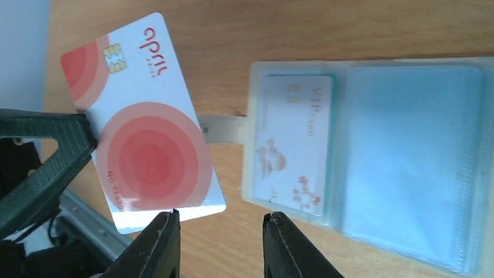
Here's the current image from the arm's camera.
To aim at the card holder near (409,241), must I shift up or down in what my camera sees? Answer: Down
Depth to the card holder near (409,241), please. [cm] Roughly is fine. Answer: Approximately 17 cm
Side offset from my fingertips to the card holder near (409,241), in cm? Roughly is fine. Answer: Right: 10 cm
